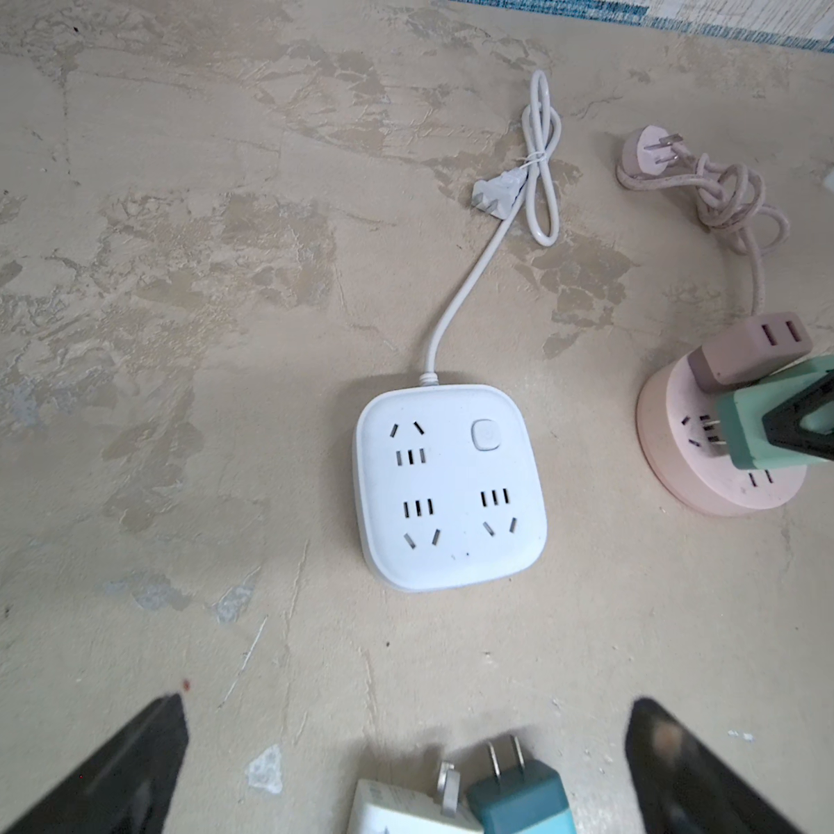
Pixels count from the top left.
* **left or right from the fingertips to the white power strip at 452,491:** right
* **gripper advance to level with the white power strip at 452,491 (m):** 0.135
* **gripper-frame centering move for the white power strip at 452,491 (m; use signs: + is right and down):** 0.026, 0.059
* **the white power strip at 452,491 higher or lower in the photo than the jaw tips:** higher
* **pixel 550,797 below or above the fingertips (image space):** below
